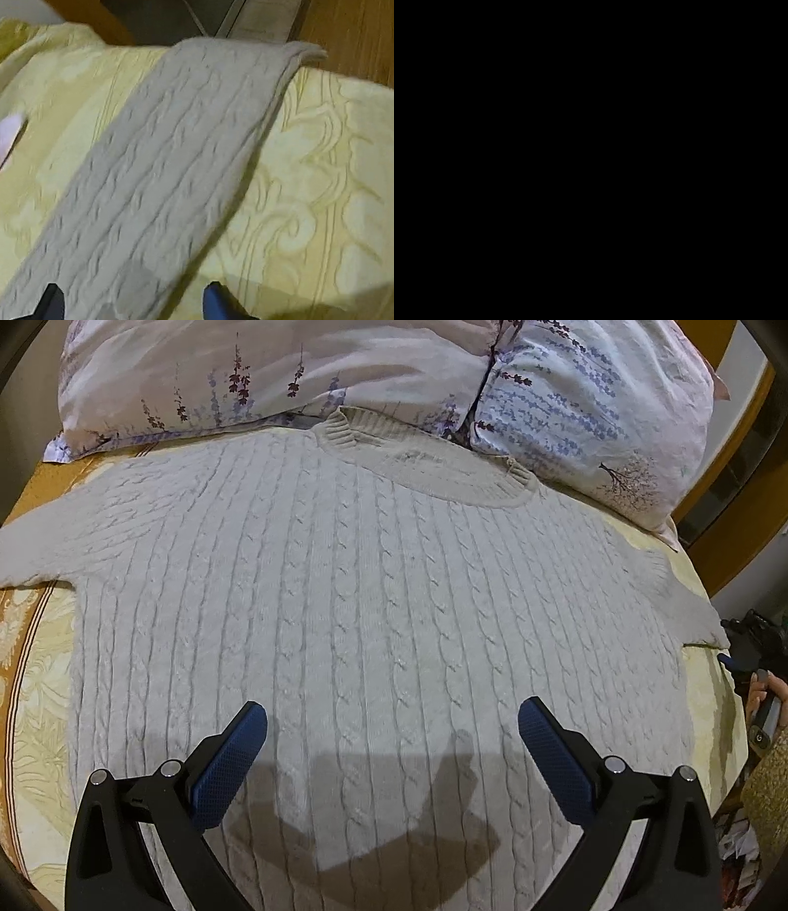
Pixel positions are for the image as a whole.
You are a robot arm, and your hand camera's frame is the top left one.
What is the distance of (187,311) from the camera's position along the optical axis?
90mm

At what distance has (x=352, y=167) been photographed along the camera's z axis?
0.088 metres

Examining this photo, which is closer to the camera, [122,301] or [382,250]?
[382,250]

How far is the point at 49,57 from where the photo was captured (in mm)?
237

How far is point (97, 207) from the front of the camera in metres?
0.128

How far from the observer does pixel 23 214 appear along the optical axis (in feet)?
0.502

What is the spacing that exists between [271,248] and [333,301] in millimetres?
24

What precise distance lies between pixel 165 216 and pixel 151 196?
0.036 ft

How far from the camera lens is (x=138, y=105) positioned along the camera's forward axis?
0.469ft

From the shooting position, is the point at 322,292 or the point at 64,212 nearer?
the point at 322,292

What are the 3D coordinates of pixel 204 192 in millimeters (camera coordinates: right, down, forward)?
(3, 11, 106)

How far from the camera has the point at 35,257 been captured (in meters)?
0.132

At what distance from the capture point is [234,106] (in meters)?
0.118

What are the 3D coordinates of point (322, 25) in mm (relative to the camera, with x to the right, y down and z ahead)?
(342, -361, 743)

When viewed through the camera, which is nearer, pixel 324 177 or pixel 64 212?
pixel 324 177

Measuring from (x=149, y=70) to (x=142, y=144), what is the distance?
0.046m

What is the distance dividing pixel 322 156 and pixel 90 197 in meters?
0.096

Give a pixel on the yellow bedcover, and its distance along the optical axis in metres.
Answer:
[367, 197], 0.081 metres
